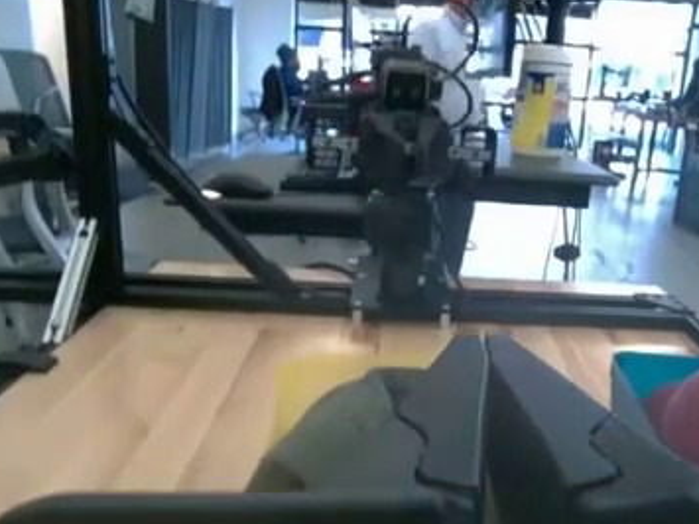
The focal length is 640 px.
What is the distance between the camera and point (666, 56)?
468.2cm

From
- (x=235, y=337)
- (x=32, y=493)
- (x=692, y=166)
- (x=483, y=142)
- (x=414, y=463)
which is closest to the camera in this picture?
(x=414, y=463)

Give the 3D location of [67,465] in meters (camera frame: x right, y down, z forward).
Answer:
(-0.207, 0.152, 0.505)

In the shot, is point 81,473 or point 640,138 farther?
point 640,138

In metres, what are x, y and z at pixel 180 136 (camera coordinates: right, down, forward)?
(-1.197, -0.901, 4.754)

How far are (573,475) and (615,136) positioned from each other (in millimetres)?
5329

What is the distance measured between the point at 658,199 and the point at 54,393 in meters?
5.287

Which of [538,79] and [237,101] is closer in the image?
[538,79]

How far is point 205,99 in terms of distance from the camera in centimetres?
492.2

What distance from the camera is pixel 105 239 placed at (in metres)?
0.803

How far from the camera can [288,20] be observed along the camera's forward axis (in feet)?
16.534

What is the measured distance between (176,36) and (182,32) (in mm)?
62

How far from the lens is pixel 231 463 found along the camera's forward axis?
1.662 ft

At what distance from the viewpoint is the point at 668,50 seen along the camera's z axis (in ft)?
15.421

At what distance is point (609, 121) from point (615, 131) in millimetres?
93

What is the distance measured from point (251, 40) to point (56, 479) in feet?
16.380

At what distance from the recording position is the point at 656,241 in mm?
4355

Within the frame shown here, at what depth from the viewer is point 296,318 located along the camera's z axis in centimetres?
79.5

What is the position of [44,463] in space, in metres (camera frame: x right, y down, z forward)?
(-0.225, 0.151, 0.507)

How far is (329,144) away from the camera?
0.638 m

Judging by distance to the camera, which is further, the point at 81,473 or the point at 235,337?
the point at 235,337

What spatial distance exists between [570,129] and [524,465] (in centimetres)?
128.7

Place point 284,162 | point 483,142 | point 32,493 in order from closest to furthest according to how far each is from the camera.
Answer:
1. point 32,493
2. point 483,142
3. point 284,162
